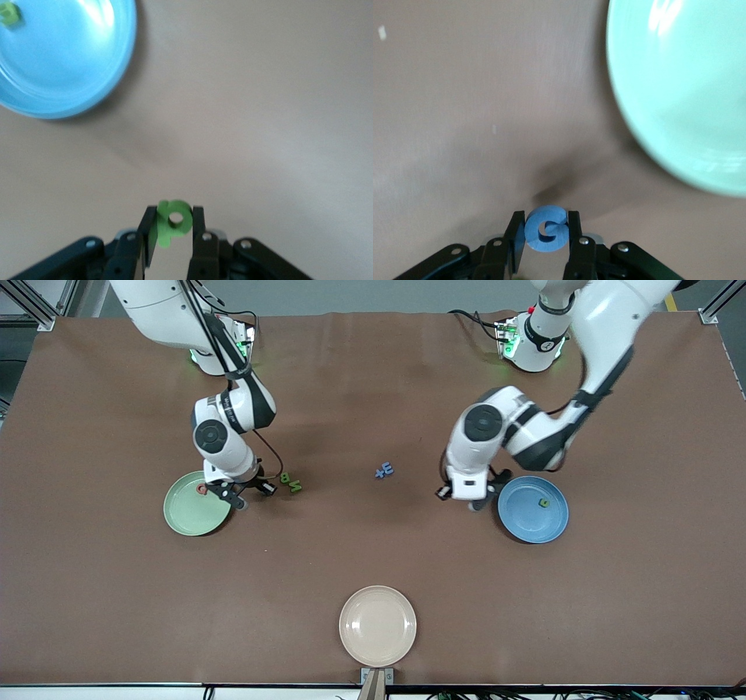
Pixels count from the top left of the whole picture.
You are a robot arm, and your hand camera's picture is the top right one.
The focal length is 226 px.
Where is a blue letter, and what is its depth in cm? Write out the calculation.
Pixel: (546, 229)
Edge pixels: (546, 205), (546, 252)
Size in the image = 252 - 205 = 47 px
Physical size ≈ 3.0 cm
Depth = focal length * physical size / size in the image = 226 * 3.0 / 47 = 14.4 cm
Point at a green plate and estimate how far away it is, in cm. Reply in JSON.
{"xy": [664, 17], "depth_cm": 14.8}
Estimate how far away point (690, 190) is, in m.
0.169
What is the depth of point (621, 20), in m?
0.135
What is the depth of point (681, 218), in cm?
17.3
